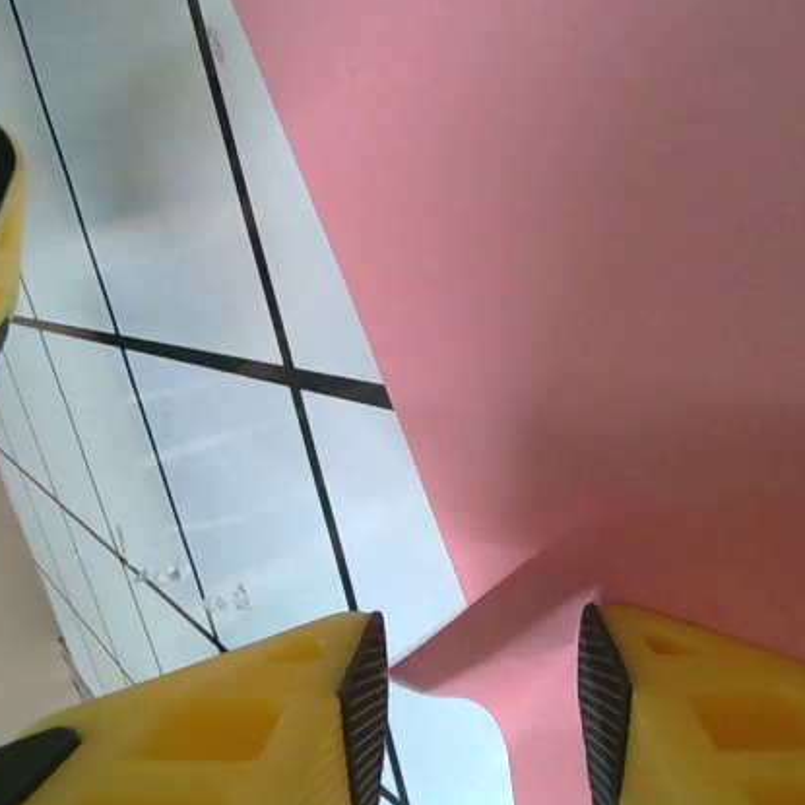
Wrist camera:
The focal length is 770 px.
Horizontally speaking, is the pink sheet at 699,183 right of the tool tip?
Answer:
yes
